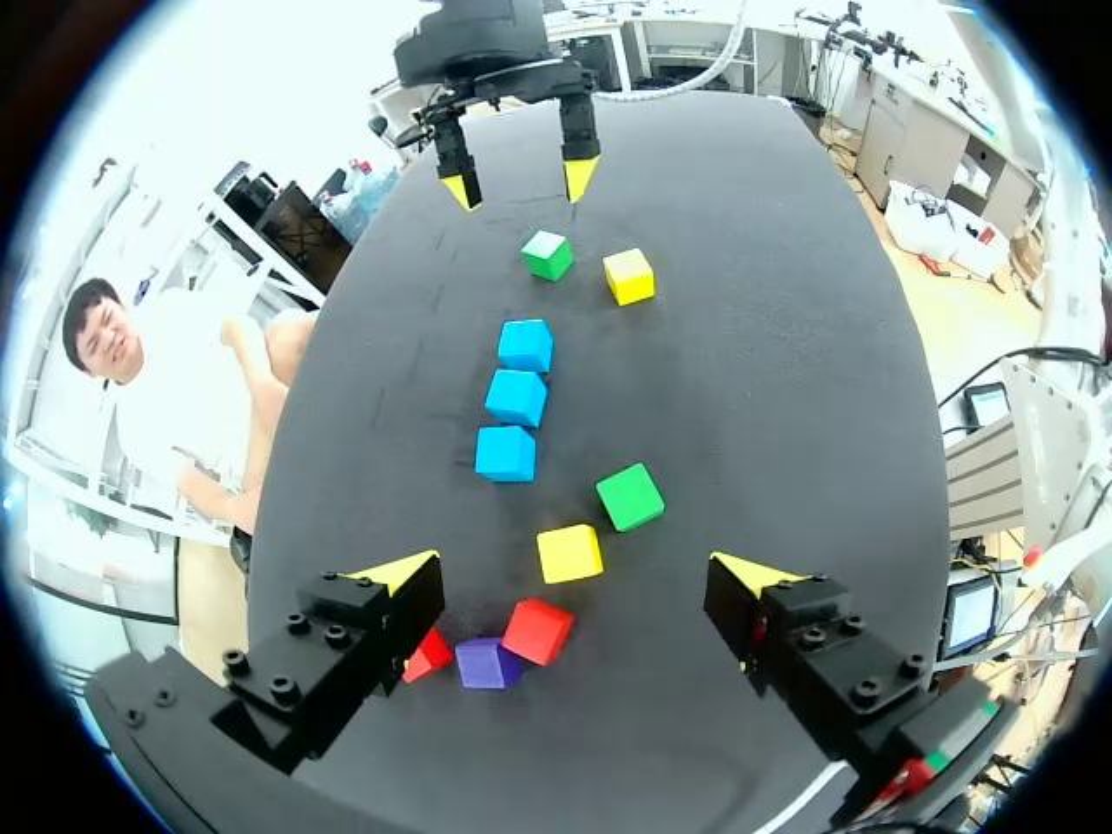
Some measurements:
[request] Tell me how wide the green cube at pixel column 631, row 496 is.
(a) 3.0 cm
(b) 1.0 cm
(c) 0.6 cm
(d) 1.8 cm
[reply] a
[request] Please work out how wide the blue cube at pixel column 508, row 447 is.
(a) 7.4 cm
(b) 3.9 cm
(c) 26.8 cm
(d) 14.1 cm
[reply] b
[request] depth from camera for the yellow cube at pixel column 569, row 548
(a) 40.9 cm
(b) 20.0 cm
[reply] b
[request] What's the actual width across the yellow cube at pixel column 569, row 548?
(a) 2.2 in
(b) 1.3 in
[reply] b
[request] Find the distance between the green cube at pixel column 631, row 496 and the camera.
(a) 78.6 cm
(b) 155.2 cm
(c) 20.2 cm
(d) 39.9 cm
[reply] c
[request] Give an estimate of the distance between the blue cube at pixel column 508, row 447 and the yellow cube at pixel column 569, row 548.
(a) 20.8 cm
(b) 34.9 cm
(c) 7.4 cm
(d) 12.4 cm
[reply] c
